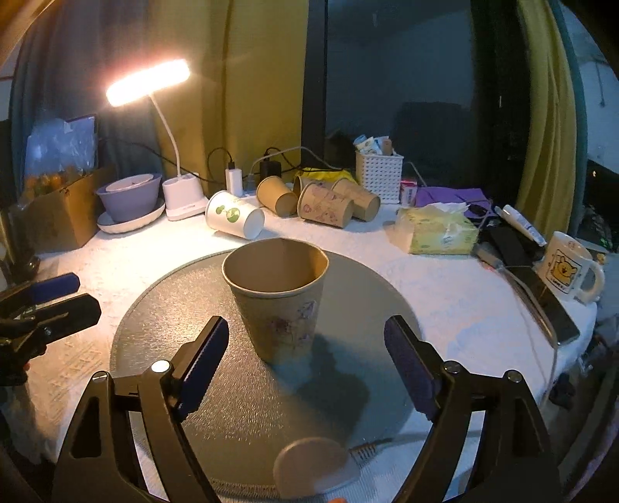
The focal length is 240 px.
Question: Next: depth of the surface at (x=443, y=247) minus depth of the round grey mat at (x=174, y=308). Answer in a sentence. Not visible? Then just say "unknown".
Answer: The extra depth of the surface at (x=443, y=247) over the round grey mat at (x=174, y=308) is 9 centimetres.

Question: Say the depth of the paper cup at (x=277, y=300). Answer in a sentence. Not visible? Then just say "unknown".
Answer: Measured from the camera, the paper cup at (x=277, y=300) is 13 centimetres away.

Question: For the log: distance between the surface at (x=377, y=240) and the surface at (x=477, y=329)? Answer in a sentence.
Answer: The direct distance between the surface at (x=377, y=240) and the surface at (x=477, y=329) works out to 22 centimetres.

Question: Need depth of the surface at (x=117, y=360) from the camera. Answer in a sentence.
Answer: The surface at (x=117, y=360) appears at a camera distance of 16 centimetres.

